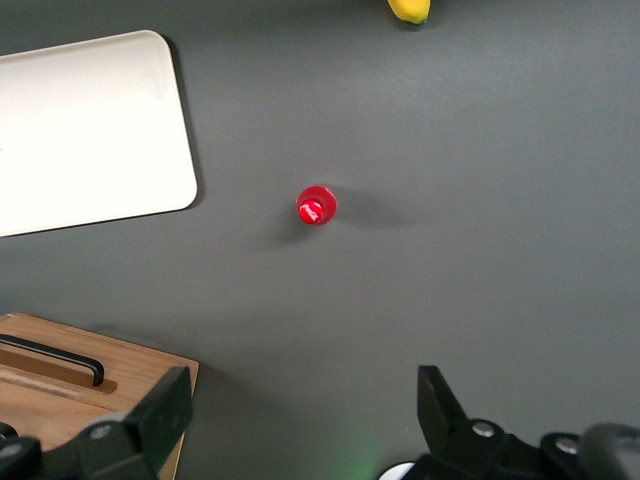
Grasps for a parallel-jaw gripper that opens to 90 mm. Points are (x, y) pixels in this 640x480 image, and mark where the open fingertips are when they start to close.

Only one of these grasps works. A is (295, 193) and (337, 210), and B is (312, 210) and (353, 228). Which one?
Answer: A

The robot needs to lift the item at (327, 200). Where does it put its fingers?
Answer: [[295, 198], [336, 217]]

